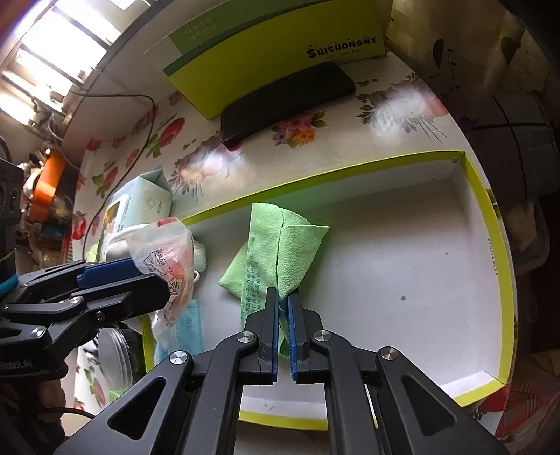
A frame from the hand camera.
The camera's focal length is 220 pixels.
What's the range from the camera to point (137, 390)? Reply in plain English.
Estimated at 4.5 centimeters.

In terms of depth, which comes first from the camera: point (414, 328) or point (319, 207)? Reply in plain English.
The closer one is point (414, 328).

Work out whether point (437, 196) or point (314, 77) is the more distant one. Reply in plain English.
Farther: point (314, 77)

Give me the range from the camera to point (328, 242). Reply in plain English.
I'd estimate 14.8 centimeters.

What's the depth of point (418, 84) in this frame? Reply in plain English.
Somewhere near 15.1 centimeters.

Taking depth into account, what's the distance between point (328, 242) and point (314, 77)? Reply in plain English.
approx 19.7 centimeters

